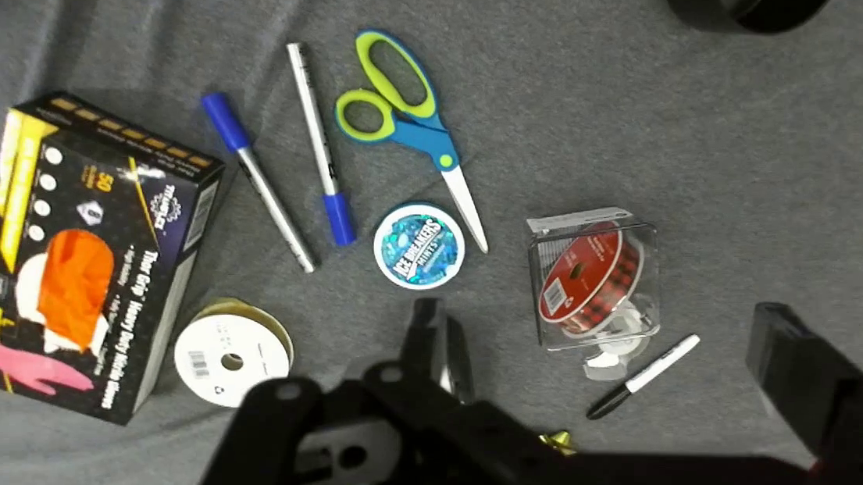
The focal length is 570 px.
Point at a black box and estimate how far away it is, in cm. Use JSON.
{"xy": [129, 194], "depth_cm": 42.3}
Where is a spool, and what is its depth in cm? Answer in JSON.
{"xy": [585, 277], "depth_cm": 45.1}
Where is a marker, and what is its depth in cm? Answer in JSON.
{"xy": [660, 365], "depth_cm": 57.6}
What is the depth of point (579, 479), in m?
0.08
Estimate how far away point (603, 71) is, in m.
0.47
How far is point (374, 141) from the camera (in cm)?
46.8
